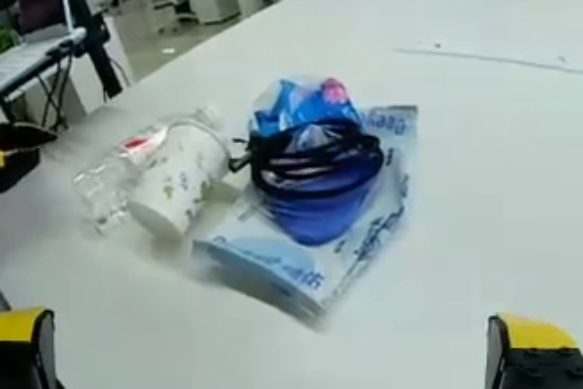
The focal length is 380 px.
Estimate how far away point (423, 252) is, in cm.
23.2
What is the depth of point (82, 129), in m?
0.563
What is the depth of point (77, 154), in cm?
48.9
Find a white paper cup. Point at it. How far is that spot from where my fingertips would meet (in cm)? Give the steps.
Where the fingertips would meet: pixel (298, 306), depth ≈ 12.8 cm
White paper cup: pixel (188, 165), depth ≈ 28.7 cm
Ahead = object depth − fingertip depth = 28.7 − 12.8 = 15.9 cm
Right of the fingertips ≈ -7.3 cm
Down from the fingertips ≈ -4.6 cm
Distance = √(ahead² + right² + down²) = √(15.9² + (-7.3)² + (-4.6)²) = 18.1 cm
